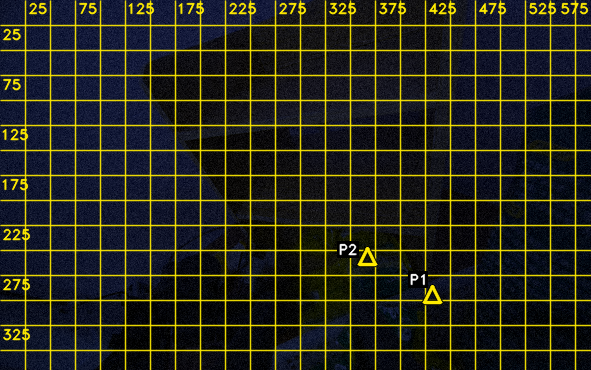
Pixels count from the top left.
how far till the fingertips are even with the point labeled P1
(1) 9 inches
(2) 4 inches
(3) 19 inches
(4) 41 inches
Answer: (2)
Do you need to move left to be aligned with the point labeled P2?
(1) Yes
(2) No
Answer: (2)
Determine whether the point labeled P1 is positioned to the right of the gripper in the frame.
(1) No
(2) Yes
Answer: (2)
